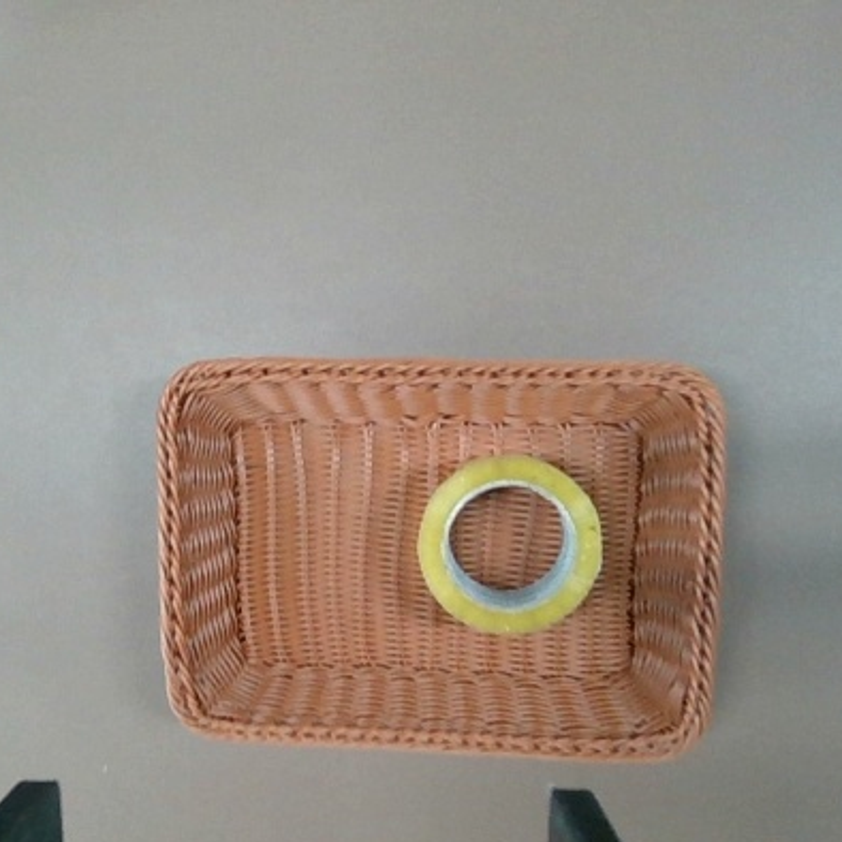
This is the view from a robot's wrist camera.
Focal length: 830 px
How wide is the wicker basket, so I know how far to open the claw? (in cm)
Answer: 24.2cm
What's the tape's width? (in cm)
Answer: 11.2cm
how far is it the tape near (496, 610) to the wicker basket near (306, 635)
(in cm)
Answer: 14.2cm
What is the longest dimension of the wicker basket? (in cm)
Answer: 34.2cm
